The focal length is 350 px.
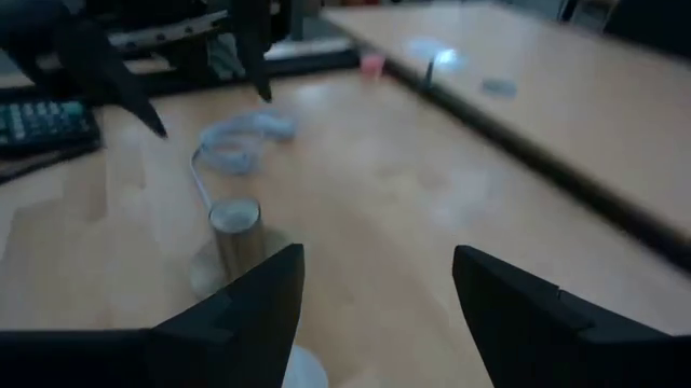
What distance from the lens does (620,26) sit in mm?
1165

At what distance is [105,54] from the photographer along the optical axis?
0.228m

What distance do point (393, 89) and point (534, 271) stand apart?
418mm

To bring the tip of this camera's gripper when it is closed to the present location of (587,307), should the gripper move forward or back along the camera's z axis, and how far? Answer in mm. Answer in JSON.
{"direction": "back", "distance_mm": 44}

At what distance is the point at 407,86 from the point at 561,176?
319 mm

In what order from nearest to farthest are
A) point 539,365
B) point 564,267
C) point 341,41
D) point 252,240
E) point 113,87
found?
point 539,365
point 113,87
point 252,240
point 564,267
point 341,41

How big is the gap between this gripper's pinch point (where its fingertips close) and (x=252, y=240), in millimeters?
210

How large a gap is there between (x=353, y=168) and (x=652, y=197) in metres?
0.391

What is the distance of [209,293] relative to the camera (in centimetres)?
31.8

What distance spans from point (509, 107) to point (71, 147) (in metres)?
0.682

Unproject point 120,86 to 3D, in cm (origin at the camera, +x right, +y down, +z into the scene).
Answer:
(-15.0, -7.1, 23.0)

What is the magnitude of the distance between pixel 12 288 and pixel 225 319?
1.237 ft

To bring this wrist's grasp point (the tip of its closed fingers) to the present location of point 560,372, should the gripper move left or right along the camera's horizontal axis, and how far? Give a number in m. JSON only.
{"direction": "right", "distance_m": 0.027}

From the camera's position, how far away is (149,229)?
371 mm

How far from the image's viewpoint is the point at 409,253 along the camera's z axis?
1.200 feet

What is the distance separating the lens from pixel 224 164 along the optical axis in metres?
0.460

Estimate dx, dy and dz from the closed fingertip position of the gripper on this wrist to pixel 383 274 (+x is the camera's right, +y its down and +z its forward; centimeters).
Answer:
(2.6, 6.0, 23.8)

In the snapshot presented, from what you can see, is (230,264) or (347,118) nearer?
(230,264)

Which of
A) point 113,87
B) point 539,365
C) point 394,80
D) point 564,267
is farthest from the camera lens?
point 394,80

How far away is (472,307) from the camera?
0.307 feet

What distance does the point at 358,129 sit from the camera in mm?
543

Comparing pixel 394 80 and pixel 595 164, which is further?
pixel 394 80

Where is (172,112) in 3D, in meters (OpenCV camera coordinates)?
(-0.278, -0.131, 0.555)

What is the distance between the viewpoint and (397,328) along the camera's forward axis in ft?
1.018

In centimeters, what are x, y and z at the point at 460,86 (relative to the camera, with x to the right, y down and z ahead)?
(22.0, -21.0, 68.0)

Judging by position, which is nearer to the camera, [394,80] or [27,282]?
[27,282]

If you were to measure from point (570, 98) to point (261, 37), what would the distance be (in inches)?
25.11
